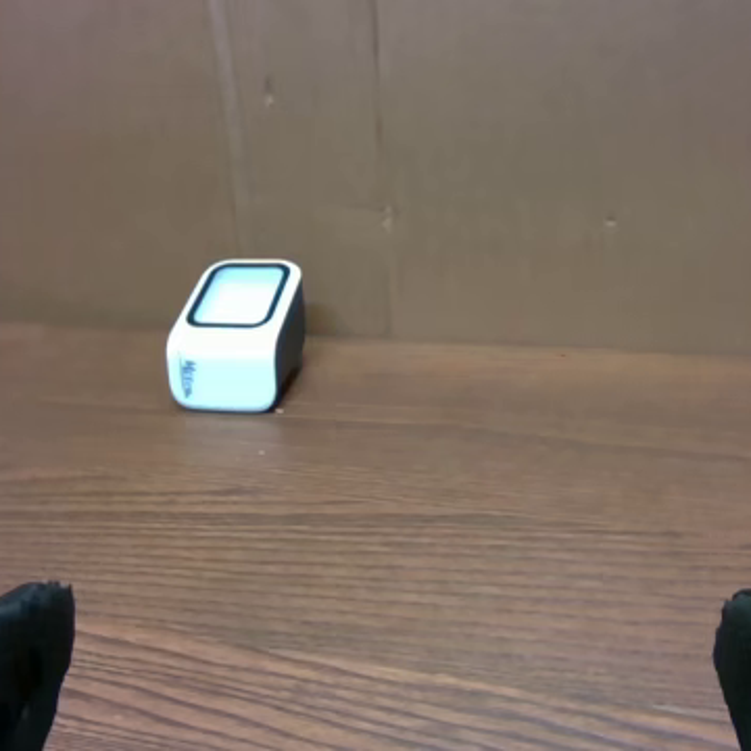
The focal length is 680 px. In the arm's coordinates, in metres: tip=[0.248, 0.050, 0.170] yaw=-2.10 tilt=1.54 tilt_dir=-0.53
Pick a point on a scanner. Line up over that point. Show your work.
Scanner: at (236, 332)
Where the gripper would land: below the image
Gap right in the image ≈ -0.129 m
Gap up in the image ≈ 0.405 m
Image right, in the arm's axes = (cos(yaw), sin(yaw)) = (cos(-2.10), sin(-2.10)) = (-0.505, -0.863)
Image up, in the arm's axes = (-sin(yaw), cos(yaw)) = (0.863, -0.505)
Move = gap right × image right + gap up × image up = -0.129 × (-0.505, -0.863) + 0.405 × (0.863, -0.505) = (0.415, -0.093) m
Goal = tip + move = (0.248, 0.050) + (0.415, -0.093) = (0.663, -0.043) m
Length of the move = √(0.415² + (-0.093)²) = 0.425 m
Lined up before the move (within 0.02 m)? 0.425 ≥ 0.02, so no
